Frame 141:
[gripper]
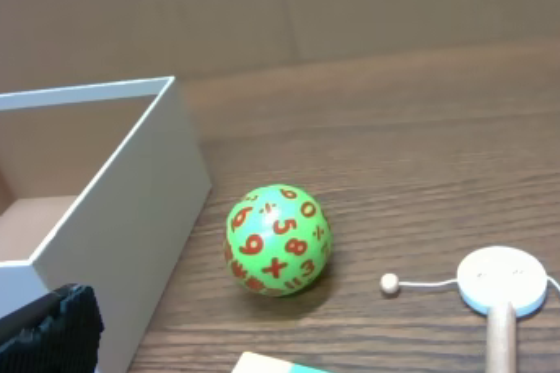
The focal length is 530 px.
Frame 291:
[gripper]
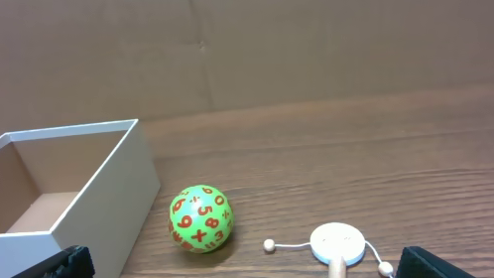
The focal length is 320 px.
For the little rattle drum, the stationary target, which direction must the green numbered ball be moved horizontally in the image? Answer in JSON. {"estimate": "right"}
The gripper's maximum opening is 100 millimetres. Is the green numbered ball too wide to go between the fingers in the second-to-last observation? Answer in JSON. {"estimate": false}
